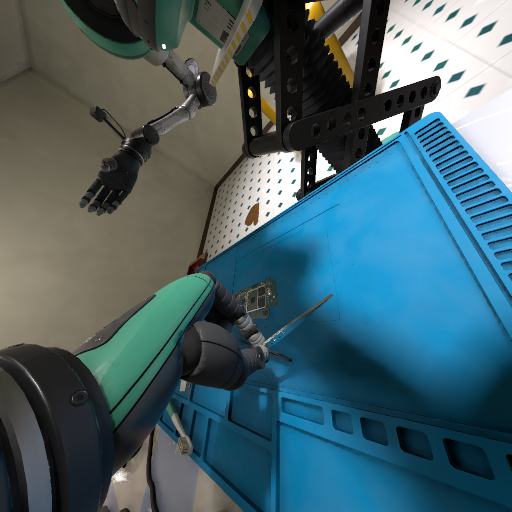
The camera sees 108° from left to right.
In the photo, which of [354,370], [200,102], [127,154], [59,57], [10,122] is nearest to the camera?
[354,370]

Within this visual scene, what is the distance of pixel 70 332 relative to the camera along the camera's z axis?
1627 mm

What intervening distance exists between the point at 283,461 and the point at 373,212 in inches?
10.20

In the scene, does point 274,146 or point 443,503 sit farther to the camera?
point 274,146

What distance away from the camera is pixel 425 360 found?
0.13 metres

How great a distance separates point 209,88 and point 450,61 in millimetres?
1230

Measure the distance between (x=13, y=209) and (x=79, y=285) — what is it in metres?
0.86

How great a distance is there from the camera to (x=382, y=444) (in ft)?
0.41

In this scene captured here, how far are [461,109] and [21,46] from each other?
387.6 cm

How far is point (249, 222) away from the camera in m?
1.96

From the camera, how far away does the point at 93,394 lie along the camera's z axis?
0.05 meters

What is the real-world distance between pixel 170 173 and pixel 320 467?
3.41 metres

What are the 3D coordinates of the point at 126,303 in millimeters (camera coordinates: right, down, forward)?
(-1386, 508, 1961)

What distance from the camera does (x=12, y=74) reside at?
1.97 m

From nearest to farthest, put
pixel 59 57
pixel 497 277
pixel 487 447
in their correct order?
pixel 487 447
pixel 497 277
pixel 59 57

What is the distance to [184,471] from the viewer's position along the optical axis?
275mm

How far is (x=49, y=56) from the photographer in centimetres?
203.4

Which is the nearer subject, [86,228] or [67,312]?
[67,312]

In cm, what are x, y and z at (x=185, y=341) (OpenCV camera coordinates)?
(-3.3, 4.0, 8.5)

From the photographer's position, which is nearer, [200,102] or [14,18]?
[200,102]

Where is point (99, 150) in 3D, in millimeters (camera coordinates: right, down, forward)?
(-1971, -1329, 2308)

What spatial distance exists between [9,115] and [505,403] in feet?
11.47

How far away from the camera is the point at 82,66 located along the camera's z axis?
2.09 meters
